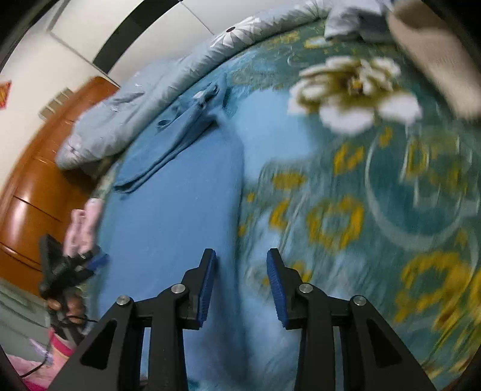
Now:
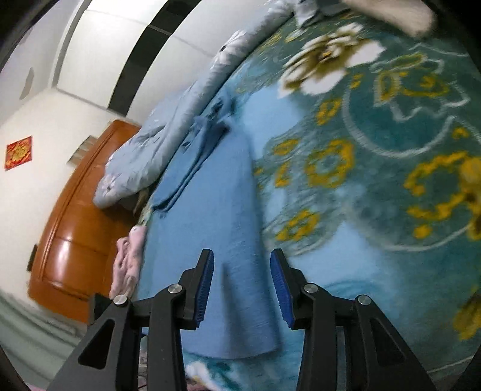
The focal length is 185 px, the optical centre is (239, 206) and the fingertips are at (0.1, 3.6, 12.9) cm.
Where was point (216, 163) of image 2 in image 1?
[197, 160]
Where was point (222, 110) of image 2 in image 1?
[215, 100]
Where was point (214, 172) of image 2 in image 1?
[193, 170]
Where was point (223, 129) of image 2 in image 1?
[211, 122]
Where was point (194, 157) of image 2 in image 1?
[170, 143]
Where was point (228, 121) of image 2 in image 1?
[220, 115]
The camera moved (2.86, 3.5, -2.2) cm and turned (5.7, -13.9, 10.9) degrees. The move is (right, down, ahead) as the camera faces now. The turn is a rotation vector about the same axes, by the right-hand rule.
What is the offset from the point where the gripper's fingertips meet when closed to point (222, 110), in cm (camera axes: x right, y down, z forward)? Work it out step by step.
Same point in image 1: (215, 100)
Lens distortion: too large to triangulate
Depth ≈ 28.3 cm
Right of the camera ≈ -2.9 cm
Down from the camera ≈ -16.3 cm
From the fingertips = (right, down, depth) - fingertips = (-2.9, -16.3, 28.3) - (0.1, 3.6, 12.9) = (-3.0, -19.9, 15.4) cm
Between the fingers? no
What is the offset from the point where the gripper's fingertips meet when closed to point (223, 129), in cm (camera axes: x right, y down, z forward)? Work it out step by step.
Same point in image 1: (211, 122)
Lens distortion: too large to triangulate
Depth ≈ 28.0 cm
Right of the camera ≈ -2.7 cm
Down from the camera ≈ -12.5 cm
From the fingertips = (right, down, depth) - fingertips = (-2.7, -12.5, 28.0) - (0.1, 3.6, 12.9) = (-2.8, -16.1, 15.1) cm
Between the fingers? no
